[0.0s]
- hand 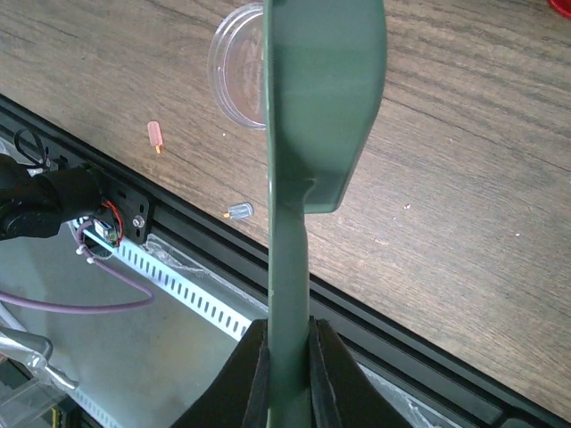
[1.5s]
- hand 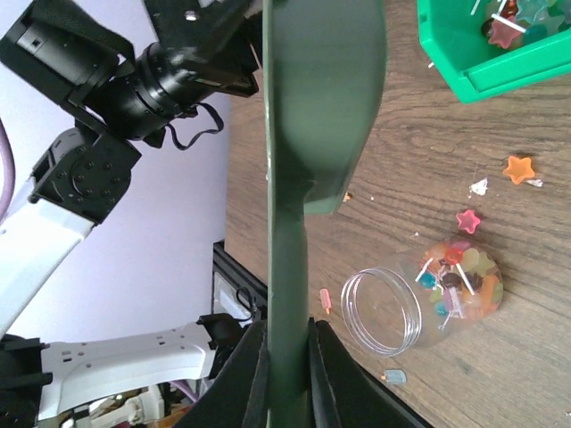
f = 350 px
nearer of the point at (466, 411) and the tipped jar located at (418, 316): tipped jar located at (418, 316)
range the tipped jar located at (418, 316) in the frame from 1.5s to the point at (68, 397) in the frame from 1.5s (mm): 377
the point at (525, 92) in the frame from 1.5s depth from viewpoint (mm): 266
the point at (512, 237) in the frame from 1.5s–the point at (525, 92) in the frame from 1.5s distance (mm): 115
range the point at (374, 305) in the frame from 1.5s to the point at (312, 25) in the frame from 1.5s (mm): 210
